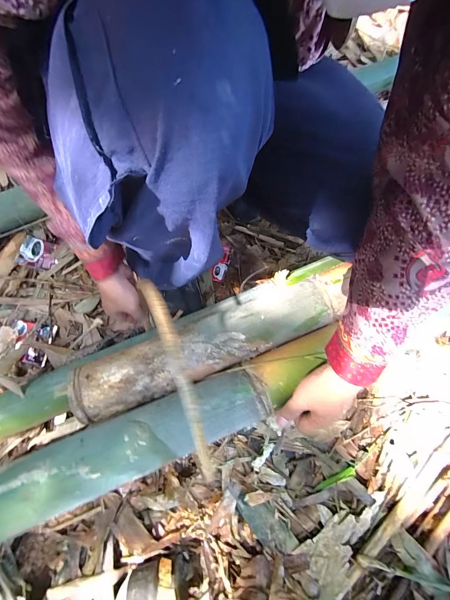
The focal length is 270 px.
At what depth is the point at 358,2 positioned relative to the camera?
0.158 m

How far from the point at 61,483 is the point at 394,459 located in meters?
0.600

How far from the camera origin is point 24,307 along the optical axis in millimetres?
601

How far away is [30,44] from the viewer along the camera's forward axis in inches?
8.64

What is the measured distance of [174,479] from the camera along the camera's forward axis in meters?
0.532

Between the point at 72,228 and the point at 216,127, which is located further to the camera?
the point at 72,228

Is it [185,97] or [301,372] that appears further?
[301,372]

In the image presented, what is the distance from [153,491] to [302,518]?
298 millimetres

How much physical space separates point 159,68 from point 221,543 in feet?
2.328

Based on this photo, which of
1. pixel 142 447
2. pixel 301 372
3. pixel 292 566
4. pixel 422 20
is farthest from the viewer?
pixel 292 566

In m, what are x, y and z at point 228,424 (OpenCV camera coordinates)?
(0.005, 0.185, 0.408)

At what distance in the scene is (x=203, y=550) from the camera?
52.9cm

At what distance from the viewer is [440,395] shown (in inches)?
23.15

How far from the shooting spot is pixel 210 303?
0.635m

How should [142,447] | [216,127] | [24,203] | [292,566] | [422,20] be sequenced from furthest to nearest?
1. [24,203]
2. [292,566]
3. [142,447]
4. [422,20]
5. [216,127]

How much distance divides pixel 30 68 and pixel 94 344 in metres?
0.447

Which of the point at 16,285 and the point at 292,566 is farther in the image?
the point at 16,285

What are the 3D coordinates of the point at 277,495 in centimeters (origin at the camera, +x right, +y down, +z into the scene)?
(10.7, 39.4, 55.5)

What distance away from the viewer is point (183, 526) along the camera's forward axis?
54.6cm

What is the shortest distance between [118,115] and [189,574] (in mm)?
726

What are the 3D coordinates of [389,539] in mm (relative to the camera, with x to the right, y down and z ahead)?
(311, 454, 521)

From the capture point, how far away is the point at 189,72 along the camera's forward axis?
5.80 inches

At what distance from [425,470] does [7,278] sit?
0.984m
